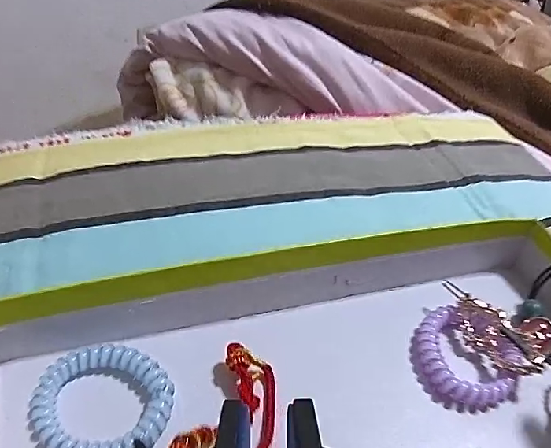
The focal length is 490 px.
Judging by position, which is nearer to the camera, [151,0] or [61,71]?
[61,71]

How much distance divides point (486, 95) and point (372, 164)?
1.185ft

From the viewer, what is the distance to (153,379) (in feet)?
0.560

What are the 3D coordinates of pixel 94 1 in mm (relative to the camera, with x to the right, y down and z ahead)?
(-468, -599, 1122)

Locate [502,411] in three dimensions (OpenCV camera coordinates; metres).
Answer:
(0.098, 0.077, 0.179)

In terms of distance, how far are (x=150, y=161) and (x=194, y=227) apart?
0.074 m

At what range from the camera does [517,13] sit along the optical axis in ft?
3.576

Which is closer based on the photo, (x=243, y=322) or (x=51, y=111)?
(x=243, y=322)

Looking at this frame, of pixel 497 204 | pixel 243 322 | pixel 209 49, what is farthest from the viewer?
pixel 209 49

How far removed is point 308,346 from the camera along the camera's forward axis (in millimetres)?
199

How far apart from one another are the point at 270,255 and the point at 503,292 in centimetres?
13.1

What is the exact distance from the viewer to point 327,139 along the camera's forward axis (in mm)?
345

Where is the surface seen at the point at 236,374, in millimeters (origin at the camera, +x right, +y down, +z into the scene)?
(-15, 59, 182)

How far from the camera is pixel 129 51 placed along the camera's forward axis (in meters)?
1.288

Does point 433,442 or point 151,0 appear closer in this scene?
point 433,442

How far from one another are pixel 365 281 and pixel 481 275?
73 millimetres

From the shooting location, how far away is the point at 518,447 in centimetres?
16.5

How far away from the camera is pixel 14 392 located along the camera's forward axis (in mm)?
165

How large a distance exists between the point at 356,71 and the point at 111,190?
33.8 centimetres

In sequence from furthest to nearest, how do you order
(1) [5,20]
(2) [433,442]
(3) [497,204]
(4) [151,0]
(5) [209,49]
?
1. (4) [151,0]
2. (1) [5,20]
3. (5) [209,49]
4. (3) [497,204]
5. (2) [433,442]

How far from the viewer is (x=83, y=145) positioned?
1.034ft

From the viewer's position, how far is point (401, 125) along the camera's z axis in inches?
14.87

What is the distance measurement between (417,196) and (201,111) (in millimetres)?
354
